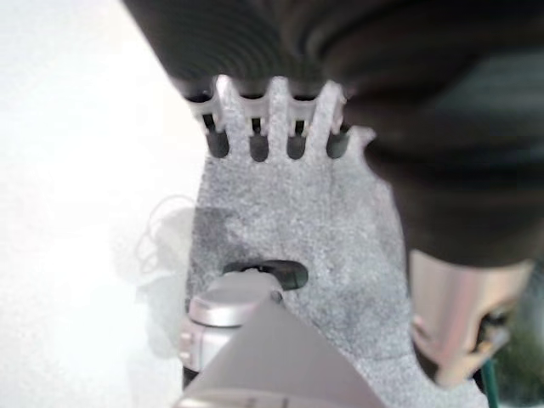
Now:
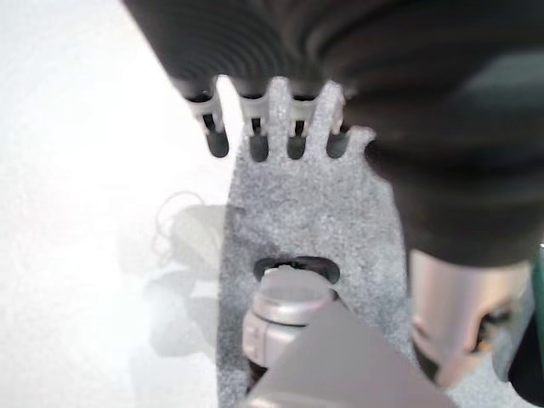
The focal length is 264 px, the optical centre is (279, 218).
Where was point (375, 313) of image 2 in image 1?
[343, 314]
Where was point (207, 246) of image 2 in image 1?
[175, 250]
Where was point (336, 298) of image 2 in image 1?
[279, 299]
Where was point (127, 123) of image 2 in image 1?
[91, 126]
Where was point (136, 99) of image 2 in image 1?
[101, 101]
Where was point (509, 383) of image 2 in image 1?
[474, 380]
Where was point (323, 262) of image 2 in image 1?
[292, 265]
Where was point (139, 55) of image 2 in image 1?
[105, 58]
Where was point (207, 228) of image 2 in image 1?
[175, 232]
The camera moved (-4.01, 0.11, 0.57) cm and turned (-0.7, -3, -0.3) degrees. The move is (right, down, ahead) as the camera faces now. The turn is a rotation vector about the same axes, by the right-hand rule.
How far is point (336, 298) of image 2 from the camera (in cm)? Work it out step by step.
Same point in image 1: (279, 299)
Lens distortion: small
With the camera's turn undone = (279, 299) rotated by (0.7, 3, 0.3) degrees = (292, 296)
Disparity in x = 292 - 336 = -44 px
Pixels from centre = 292 - 279 = 13 px
Depth = (focal length · move right - pixels from centre · move ahead) / disparity = (264 · (-4.01) - 13 · 0.57) / (-44) = (-1058.64 - 7.41) / (-44) = -1066.05 / (-44) = 24.2 cm
